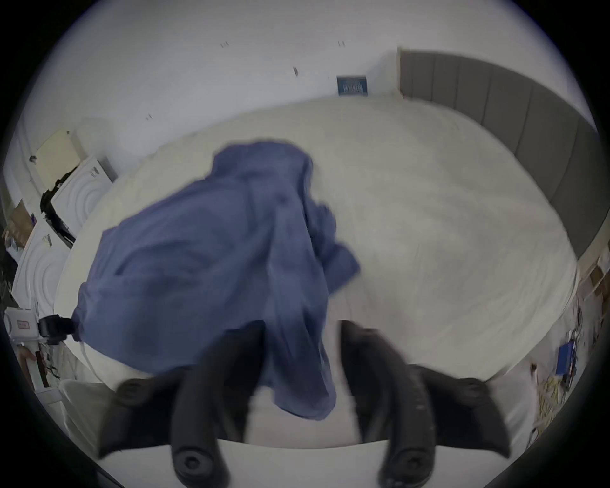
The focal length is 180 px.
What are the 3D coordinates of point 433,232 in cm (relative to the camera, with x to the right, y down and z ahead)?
(16.0, -1.6, 18.8)

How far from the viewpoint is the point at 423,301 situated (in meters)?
0.149

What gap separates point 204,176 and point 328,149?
0.275 meters

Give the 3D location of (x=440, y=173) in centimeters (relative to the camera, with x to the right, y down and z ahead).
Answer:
(23.9, -12.5, 24.4)

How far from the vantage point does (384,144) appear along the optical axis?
1.037 feet

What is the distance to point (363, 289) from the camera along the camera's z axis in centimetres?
16.9

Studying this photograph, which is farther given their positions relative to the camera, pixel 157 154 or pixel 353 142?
pixel 157 154

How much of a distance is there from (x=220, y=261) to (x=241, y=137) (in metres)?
0.453

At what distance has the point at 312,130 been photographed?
400 millimetres

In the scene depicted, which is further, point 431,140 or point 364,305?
point 431,140

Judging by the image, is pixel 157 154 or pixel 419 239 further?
pixel 157 154

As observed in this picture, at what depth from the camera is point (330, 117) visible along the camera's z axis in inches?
18.05

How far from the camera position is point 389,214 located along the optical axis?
0.701ft

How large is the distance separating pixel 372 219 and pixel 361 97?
2.862 feet

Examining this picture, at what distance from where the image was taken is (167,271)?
20.1 cm

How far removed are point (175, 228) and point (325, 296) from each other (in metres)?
0.251

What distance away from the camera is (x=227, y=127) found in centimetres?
61.7

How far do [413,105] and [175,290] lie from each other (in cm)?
95.9

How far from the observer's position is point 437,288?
15.3 cm

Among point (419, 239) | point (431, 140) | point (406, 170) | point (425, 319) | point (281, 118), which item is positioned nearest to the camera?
point (425, 319)

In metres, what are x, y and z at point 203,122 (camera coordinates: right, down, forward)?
(-0.625, -0.751, 0.827)

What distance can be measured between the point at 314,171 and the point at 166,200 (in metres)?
0.306

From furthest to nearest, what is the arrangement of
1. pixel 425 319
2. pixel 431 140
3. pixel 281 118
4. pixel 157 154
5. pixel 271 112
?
pixel 157 154 → pixel 271 112 → pixel 281 118 → pixel 431 140 → pixel 425 319
